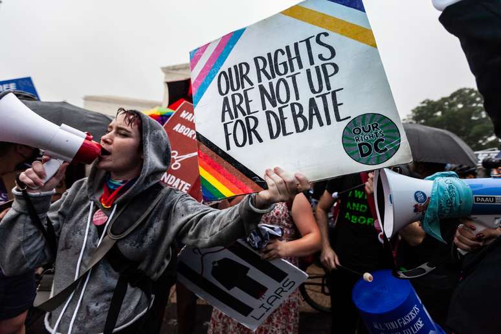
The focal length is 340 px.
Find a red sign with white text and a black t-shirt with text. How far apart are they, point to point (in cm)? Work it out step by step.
Red sign with white text: pixel (183, 153), depth ≈ 182.1 cm
Black t-shirt with text: pixel (355, 226), depth ≈ 173.0 cm
Gap across the image ≈ 96.7 cm
Depth gap = 182.1 − 173.0 = 9.1 cm
Distance = √(gap across the image² + depth gap²) = √(96.7² + 9.1²) = 97.1 cm
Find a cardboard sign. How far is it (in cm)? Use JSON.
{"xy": [238, 281], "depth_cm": 136.8}
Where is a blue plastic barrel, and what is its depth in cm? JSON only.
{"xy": [391, 306], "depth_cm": 128.8}
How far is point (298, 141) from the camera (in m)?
1.023
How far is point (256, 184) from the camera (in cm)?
104.5
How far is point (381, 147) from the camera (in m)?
0.943
